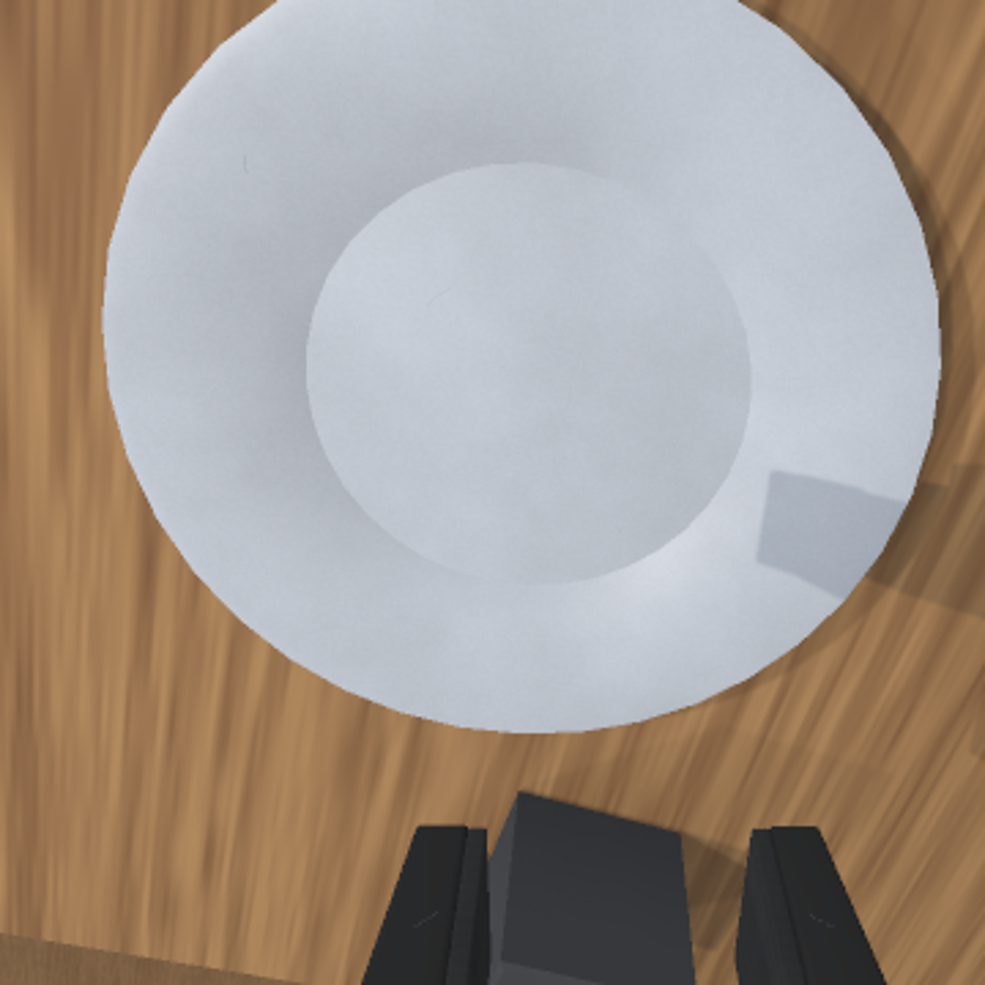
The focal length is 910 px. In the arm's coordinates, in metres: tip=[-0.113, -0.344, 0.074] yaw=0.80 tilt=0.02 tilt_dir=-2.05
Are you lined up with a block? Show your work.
Block: pixel (586, 898)
Going straight down, the gripper lands at: (607, 460)
Error right in the image ≈ -0.002 m
Error up in the image ≈ -0.107 m
Image right, in the arm's axes = (cos(yaw), sin(yaw)) = (cos(0.80), sin(0.80)) = (0.697, 0.717)
Image up, in the arm's axes = (-sin(yaw), cos(yaw)) = (-0.717, 0.697)
Move = error right * image right + error up * image up = -0.002 * (0.697, 0.717) + (-0.107) * (-0.717, 0.697) = (0.075, -0.076) m
Target = tip + move = (-0.113, -0.344) + (0.075, -0.076) = (-0.038, -0.420) m
Length of the move = sqrt(0.075^2 + (-0.076)^2) = 0.107 m
Lined up (within 0.02 m)? 0.107 >= 0.02, so no
